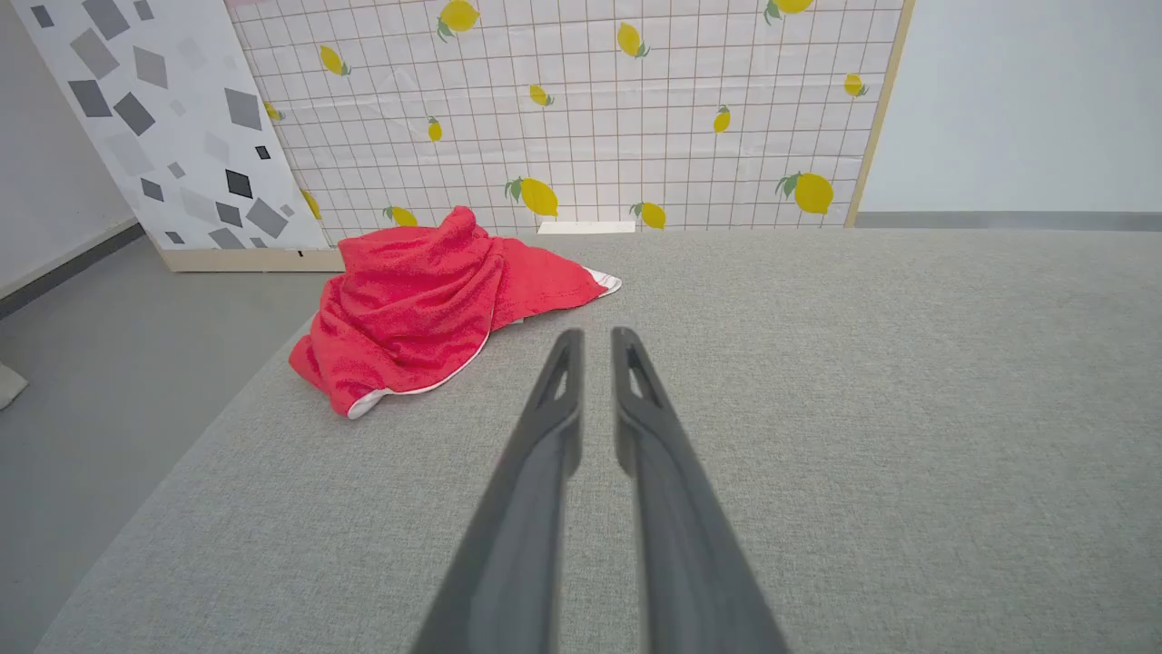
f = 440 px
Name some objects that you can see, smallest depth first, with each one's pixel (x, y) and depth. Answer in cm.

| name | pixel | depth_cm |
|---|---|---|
| red cloth | [410, 307] | 30.8 |
| lemon print board | [664, 118] | 86.1 |

